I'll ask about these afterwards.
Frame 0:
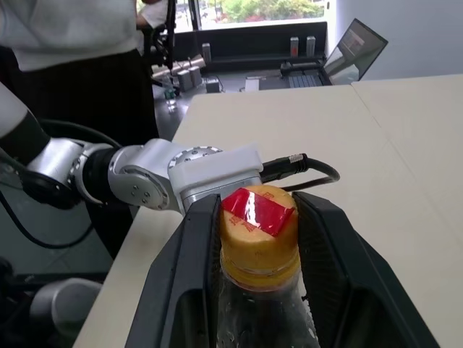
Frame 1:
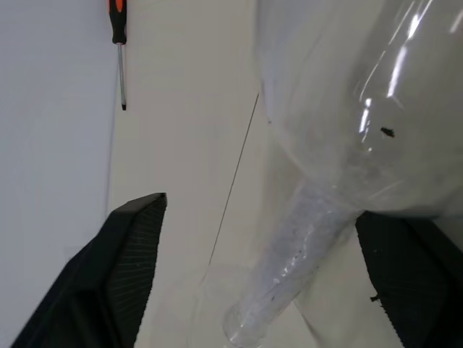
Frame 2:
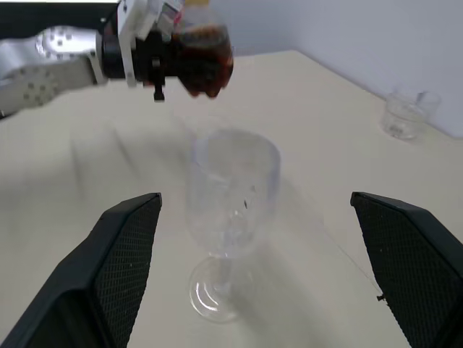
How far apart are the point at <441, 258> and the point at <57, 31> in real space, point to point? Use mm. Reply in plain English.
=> From the point at <441, 258> to the point at <57, 31> it is 377 millimeters.
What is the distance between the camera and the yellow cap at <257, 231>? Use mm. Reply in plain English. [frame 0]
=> The camera sees the yellow cap at <257, 231> at a depth of 88 millimeters.
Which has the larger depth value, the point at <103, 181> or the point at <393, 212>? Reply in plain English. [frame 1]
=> Ranking the point at <103, 181> and the point at <393, 212> by depth, the farther comes out as the point at <103, 181>.
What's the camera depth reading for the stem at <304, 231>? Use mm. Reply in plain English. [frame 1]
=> The camera sees the stem at <304, 231> at a depth of 95 millimeters.
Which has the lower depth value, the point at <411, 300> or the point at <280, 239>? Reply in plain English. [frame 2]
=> Comparing how far the point at <411, 300> and the point at <280, 239> are from the camera, the nearer is the point at <411, 300>.
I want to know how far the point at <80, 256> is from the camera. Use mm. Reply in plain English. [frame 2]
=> The camera sees the point at <80, 256> at a depth of 62 millimeters.
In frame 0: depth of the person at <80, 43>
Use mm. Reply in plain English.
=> The depth at the person at <80, 43> is 699 millimeters.
